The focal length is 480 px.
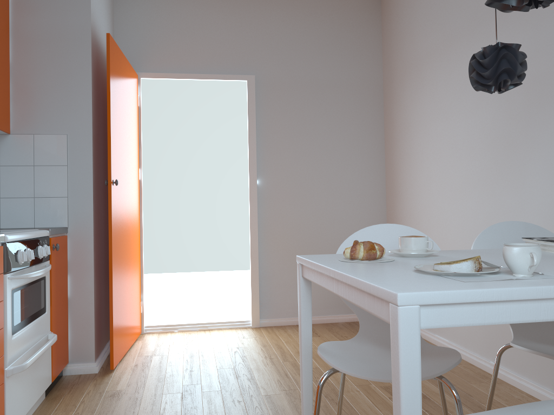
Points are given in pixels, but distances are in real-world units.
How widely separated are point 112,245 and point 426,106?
91.2 inches

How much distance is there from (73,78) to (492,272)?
8.50 feet

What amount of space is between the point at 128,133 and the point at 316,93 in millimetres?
1608

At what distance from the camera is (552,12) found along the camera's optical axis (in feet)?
7.26

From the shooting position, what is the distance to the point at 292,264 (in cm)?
397

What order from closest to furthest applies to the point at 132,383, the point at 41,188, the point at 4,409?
1. the point at 4,409
2. the point at 132,383
3. the point at 41,188

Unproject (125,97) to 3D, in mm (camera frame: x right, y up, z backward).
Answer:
(-943, 722, -3303)

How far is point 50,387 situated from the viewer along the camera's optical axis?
8.35 ft

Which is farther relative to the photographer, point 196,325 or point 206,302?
point 206,302

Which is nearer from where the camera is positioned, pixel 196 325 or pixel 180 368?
pixel 180 368

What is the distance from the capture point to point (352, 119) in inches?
161

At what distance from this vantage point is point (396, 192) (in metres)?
3.90

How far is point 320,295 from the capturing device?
3.99 m

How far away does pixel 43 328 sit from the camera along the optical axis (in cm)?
232

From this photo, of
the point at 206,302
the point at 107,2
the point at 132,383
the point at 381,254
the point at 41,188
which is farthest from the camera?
the point at 206,302

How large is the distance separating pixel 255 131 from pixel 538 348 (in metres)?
2.73

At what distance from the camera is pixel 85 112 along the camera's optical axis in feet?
9.41

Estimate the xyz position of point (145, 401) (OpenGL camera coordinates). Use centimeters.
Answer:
(-58, -99, -238)

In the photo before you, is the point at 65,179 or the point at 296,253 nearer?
the point at 65,179

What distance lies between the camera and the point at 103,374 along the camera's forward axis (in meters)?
2.80

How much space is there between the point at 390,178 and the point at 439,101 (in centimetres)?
93

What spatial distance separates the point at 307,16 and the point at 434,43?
1217mm

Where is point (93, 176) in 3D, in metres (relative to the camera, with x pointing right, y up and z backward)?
(-1.02, 0.15, -2.88)
